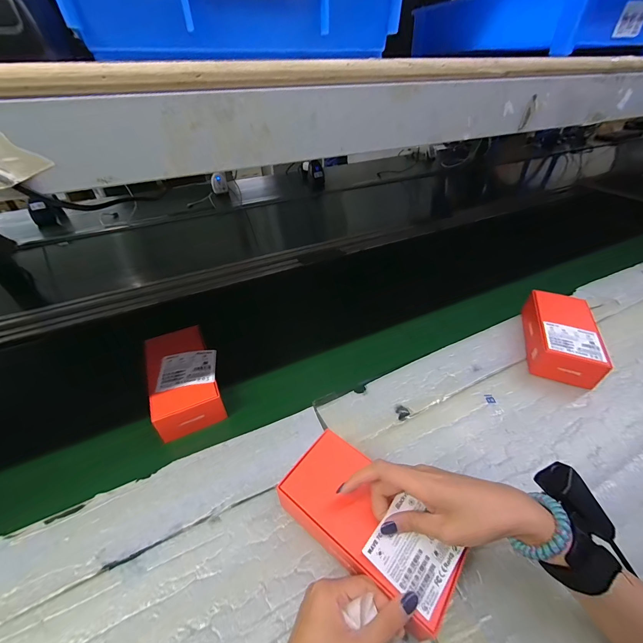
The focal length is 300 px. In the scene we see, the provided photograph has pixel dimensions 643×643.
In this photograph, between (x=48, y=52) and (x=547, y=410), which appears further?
(x=547, y=410)

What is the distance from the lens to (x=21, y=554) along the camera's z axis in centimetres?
32.1

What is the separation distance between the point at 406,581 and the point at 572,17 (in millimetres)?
591

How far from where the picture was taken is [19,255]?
974 mm

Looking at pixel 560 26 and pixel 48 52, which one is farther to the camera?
pixel 560 26

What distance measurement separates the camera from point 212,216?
123.9cm

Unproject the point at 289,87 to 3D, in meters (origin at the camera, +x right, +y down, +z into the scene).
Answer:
(-0.023, -0.169, 0.219)

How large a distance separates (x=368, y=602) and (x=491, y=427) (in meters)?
0.293

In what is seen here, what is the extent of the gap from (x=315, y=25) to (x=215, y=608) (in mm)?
510

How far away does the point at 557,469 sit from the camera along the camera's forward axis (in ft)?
0.965

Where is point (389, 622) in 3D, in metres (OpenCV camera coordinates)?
(0.054, 0.239, 0.240)

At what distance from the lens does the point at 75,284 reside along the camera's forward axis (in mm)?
1158

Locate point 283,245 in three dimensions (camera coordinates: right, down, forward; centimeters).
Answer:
(-18.5, -37.2, 148.1)

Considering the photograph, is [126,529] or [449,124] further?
[126,529]

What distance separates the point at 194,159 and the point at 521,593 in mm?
502

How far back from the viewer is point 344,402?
47.3cm

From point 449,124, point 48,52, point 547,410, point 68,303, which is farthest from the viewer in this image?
point 68,303

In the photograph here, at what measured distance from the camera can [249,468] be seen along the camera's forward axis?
0.396 metres

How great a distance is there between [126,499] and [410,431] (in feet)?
1.229

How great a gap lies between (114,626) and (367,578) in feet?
0.802

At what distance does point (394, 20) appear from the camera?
23.6 cm

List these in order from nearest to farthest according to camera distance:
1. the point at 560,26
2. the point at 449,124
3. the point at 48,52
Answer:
the point at 48,52
the point at 449,124
the point at 560,26

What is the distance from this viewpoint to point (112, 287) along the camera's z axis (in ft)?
4.114
